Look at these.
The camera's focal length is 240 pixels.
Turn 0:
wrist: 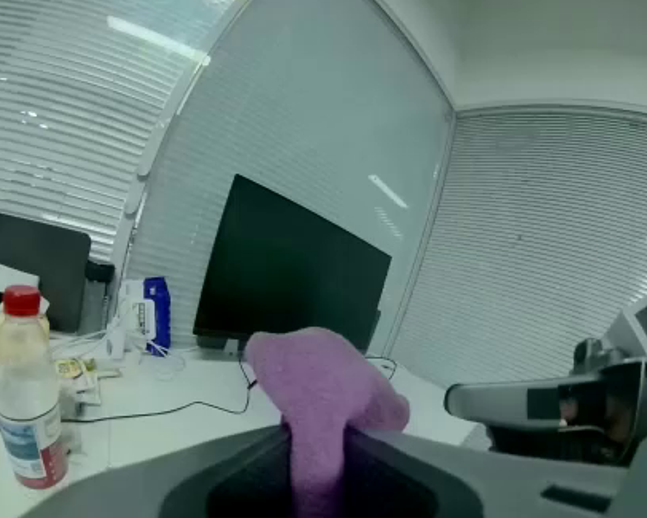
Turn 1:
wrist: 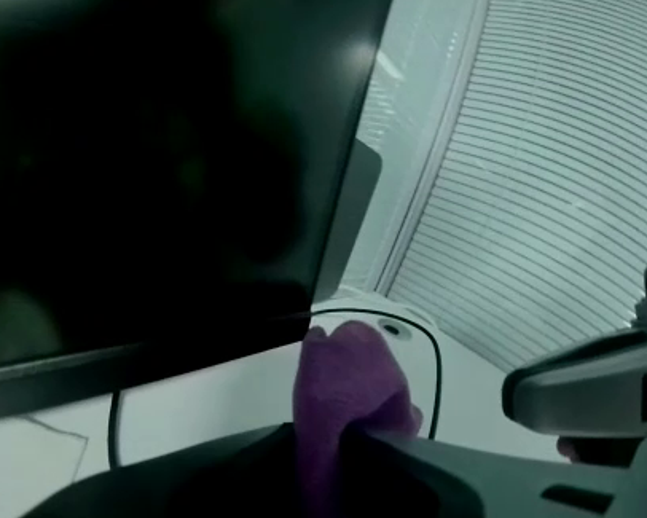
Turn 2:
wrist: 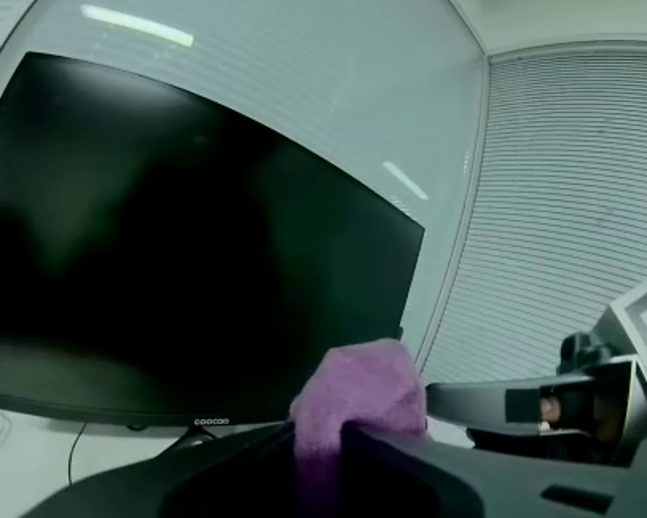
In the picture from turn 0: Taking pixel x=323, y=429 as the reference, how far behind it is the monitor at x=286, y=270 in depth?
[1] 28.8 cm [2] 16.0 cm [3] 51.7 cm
[3]
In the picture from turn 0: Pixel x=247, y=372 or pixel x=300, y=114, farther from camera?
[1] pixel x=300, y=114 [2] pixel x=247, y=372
[1]
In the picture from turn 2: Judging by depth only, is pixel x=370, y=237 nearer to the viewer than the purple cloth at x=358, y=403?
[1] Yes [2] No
[2]
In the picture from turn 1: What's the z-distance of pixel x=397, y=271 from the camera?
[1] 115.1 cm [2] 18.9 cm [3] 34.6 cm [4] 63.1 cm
[4]
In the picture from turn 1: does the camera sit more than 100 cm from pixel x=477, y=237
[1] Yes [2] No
[2]
